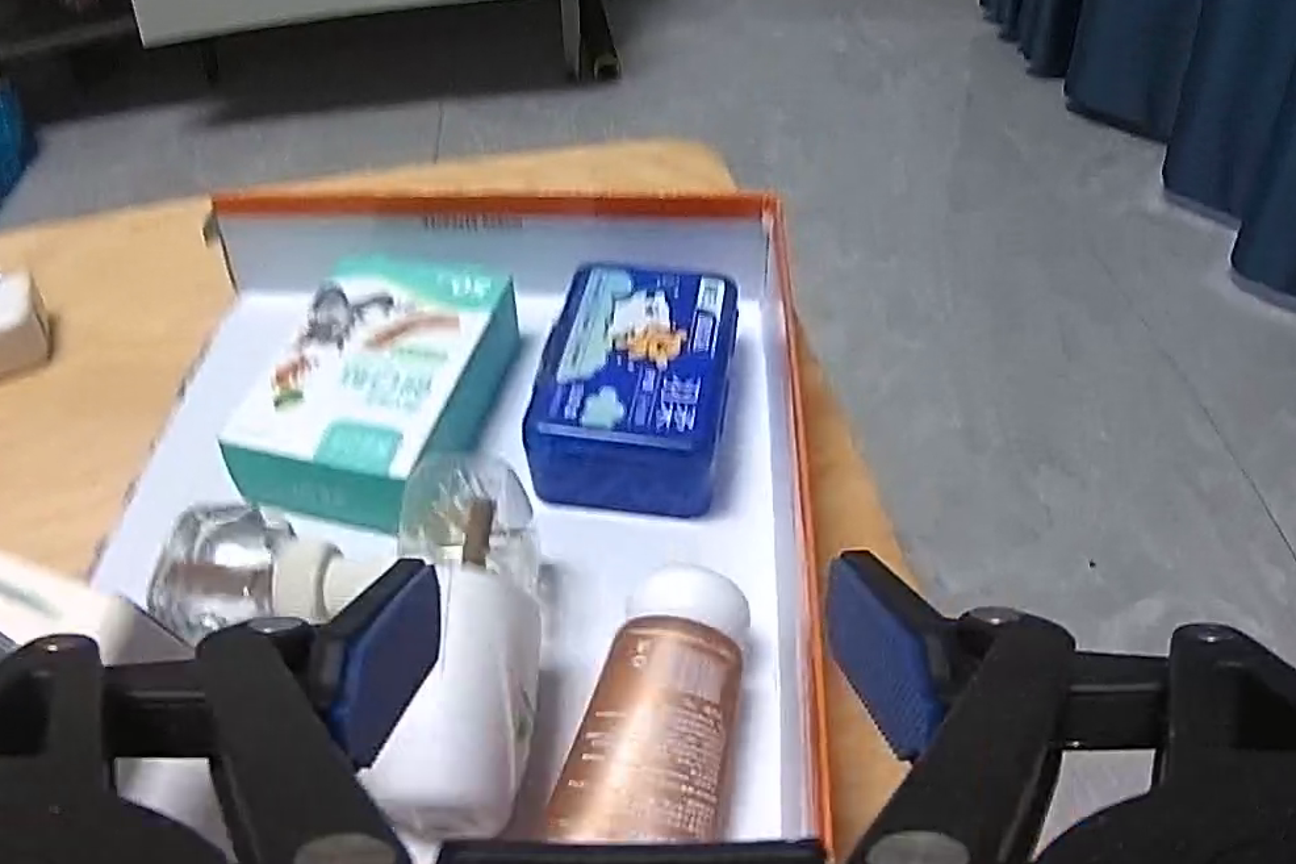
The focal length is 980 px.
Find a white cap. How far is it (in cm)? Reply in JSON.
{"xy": [690, 601], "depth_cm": 24.9}
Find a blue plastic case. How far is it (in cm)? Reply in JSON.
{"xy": [634, 392], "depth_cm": 30.6}
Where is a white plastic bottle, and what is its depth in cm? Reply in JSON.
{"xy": [469, 695], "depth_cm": 21.3}
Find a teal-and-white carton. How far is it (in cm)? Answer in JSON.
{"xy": [377, 399], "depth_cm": 30.8}
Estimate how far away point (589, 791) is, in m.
0.21
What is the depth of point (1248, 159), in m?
1.06
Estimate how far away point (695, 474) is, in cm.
29.5
